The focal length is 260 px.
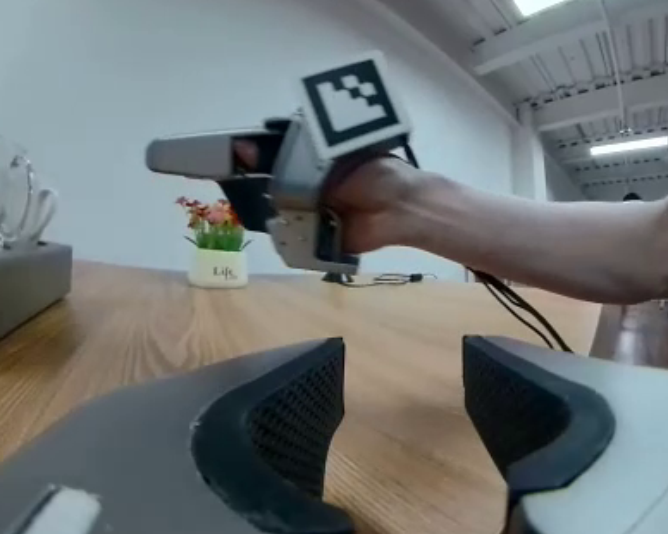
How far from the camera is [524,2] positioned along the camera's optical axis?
742mm

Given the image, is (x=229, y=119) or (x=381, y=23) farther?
(x=381, y=23)

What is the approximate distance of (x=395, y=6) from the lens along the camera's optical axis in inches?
50.30

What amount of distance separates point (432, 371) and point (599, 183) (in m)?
5.773

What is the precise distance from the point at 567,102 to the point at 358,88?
406.3 cm

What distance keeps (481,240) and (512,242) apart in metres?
0.022

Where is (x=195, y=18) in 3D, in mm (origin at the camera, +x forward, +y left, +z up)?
(893, 781, 1155)

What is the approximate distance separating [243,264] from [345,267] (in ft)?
1.468

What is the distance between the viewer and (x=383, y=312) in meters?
0.454

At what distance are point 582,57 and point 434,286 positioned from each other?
324.5cm

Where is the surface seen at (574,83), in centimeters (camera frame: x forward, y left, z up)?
(178.9, -292.0, 214.8)

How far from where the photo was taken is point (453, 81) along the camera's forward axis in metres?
1.807

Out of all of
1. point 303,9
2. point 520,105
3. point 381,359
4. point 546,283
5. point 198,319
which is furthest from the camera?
point 520,105

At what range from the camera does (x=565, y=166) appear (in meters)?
3.246

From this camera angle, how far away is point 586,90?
5.963ft

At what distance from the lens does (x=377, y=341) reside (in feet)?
1.041

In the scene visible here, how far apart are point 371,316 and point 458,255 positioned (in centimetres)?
27.5

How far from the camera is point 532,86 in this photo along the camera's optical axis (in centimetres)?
210.9

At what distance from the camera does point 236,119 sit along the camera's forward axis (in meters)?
1.125

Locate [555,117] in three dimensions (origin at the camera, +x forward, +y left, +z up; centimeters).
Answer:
(227.1, -292.6, 188.3)

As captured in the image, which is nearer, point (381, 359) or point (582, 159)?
point (381, 359)

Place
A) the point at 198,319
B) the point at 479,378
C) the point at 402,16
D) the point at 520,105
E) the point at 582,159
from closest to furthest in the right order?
the point at 479,378
the point at 198,319
the point at 402,16
the point at 520,105
the point at 582,159

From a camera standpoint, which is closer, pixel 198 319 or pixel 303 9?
pixel 198 319
